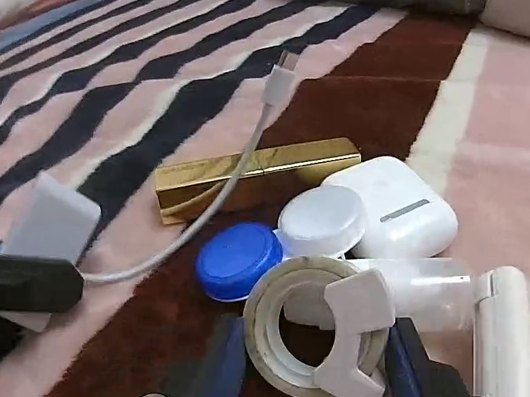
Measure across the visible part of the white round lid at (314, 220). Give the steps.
Actual size ≈ 3.0 cm
Edges: (277, 222), (367, 219)
Size in pixels = √((367 - 277)² + (222 - 219)²) = 90 px
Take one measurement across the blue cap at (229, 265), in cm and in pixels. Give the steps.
Actual size ≈ 3.1 cm
Edges: (204, 292), (267, 225)
Size in pixels = √((267 - 204)² + (292 - 225)²) = 92 px
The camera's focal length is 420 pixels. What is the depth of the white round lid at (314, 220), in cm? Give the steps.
Depth = focal length × actual size / size in pixels = 420 × 3.0 / 90 = 14.0 cm
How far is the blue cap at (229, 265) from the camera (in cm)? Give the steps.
Depth = focal length × actual size / size in pixels = 420 × 3.1 / 92 = 14.2 cm
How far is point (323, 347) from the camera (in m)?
0.125
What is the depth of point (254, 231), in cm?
14.2
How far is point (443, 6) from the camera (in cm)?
40.4
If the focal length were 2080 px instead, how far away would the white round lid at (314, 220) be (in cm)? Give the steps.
Depth = focal length × actual size / size in pixels = 2080 × 3.0 / 90 = 69.3 cm
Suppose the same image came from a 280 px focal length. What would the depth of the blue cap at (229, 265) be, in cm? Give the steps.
Depth = focal length × actual size / size in pixels = 280 × 3.1 / 92 = 9.4 cm
